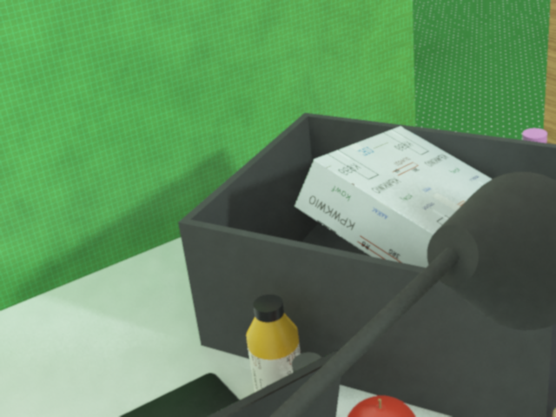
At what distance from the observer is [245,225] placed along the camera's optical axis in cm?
104.9

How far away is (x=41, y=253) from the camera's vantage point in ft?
3.91

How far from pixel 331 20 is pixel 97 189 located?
43.7 cm

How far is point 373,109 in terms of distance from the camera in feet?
4.70

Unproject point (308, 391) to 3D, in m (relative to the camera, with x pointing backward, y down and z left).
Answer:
(-0.503, 0.106, -0.018)

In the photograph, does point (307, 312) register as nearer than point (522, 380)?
No

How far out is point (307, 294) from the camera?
0.90 metres

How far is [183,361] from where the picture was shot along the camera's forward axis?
1.00m

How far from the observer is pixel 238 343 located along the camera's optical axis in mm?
987

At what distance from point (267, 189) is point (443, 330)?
0.34 m

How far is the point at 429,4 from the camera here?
4584 millimetres

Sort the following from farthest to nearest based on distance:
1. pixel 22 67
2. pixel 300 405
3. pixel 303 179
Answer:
pixel 303 179 → pixel 22 67 → pixel 300 405

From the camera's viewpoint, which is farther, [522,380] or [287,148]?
[287,148]

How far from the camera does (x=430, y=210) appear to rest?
0.90 metres

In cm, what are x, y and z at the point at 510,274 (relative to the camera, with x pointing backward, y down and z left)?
(-57.1, 4.3, -15.3)

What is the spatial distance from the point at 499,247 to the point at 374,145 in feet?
1.47

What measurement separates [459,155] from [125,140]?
0.46 metres
